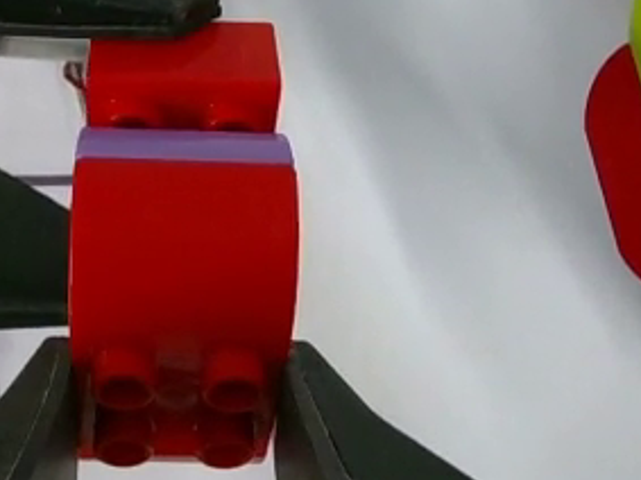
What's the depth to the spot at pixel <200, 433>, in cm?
I'd estimate 13.5 centimeters.

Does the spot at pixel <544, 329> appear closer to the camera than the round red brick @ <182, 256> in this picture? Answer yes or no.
no

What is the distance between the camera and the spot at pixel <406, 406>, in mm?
The spot at pixel <406, 406> sits about 348 millimeters away.

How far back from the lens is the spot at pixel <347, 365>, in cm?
Maybe 37.9 centimeters.

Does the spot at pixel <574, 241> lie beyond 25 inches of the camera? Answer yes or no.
no

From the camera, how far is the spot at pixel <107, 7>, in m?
Looks like 0.142 meters.

